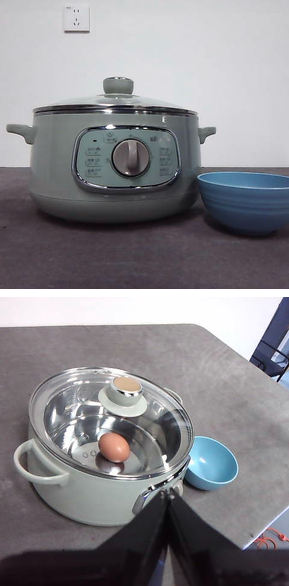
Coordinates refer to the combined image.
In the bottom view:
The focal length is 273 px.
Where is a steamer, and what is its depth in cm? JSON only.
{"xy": [84, 497], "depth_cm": 35.1}
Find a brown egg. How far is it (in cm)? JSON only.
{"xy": [114, 447], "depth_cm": 43.2}
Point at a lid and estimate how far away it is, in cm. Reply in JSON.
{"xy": [168, 426], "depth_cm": 47.2}
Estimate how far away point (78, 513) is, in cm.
37.8
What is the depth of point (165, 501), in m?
0.113
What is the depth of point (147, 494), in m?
0.366
